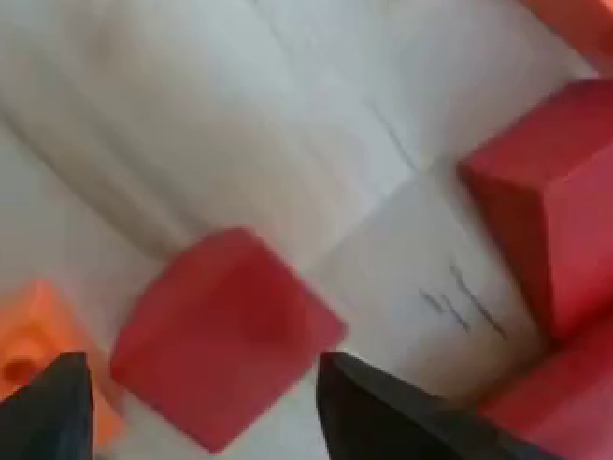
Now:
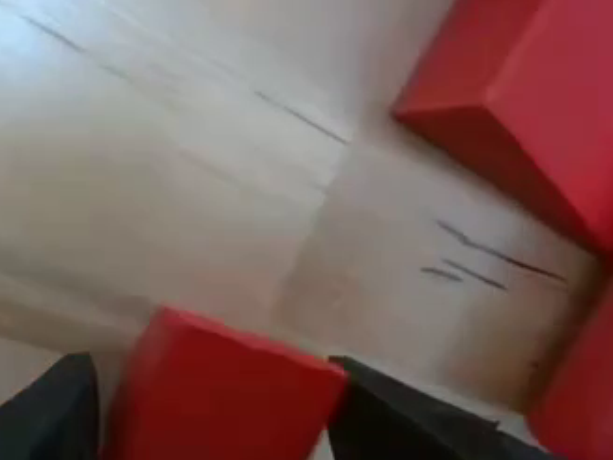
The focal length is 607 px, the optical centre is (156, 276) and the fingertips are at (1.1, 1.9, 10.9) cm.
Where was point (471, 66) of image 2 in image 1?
[540, 159]
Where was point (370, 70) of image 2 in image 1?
[456, 122]
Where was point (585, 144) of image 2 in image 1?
[580, 251]
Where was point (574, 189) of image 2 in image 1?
[560, 282]
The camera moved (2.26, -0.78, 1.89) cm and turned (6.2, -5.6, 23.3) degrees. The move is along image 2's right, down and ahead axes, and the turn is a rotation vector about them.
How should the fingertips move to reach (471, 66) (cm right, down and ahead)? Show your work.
Same point in image 1: (540, 159)
Lens distortion: small
With the camera's turn undone = (540, 159) rotated by (-6.2, 5.6, -23.3) degrees = (545, 61)
Shift in x = 545 - 471 = 74 px
Pixels from centre = 545 - 156 = 389 px
Depth = (focal length * move right - pixels from centre * move ahead) / shift = (607 * 2.26 - 389 * 1.89) / 74 = (1371.82 - 735.21) / 74 = 636.61 / 74 = 8.6 cm
Right of the camera = (x - centre x) * depth / focal length = (471 - 156) * 8.6 / 607 = 4.5 cm
Down from the camera = (y - centre y) * depth / focal length = (66 - 276) * 8.6 / 607 = -3.0 cm
From the fingertips = (right, down, depth) - fingertips = (4.5, -3.0, 8.6) - (1.1, 1.9, 10.9) = (3.4, -4.9, -2.3) cm
Is that point where the fingertips would close? no
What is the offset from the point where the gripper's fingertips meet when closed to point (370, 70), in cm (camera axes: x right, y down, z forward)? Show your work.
Same point in image 1: (456, 122)
Lens distortion: small
With the camera's turn undone = (456, 122) rotated by (-6.2, 5.6, -23.3) degrees = (445, 64)
Shift in x = 445 - 370 = 75 px
Pixels from centre = 445 - 156 = 289 px
Depth = (focal length * move right - pixels from centre * move ahead) / shift = (607 * 2.26 - 289 * 1.89) / 75 = (1371.82 - 546.21) / 75 = 825.61 / 75 = 11.0 cm
Right of the camera = (x - centre x) * depth / focal length = (370 - 156) * 11.0 / 607 = 3.9 cm
Down from the camera = (y - centre y) * depth / focal length = (70 - 276) * 11.0 / 607 = -3.7 cm
From the fingertips = (right, down, depth) - fingertips = (3.9, -3.7, 11.0) - (1.1, 1.9, 10.9) = (2.8, -5.6, 0.1) cm
Is that point where the fingertips would close? no
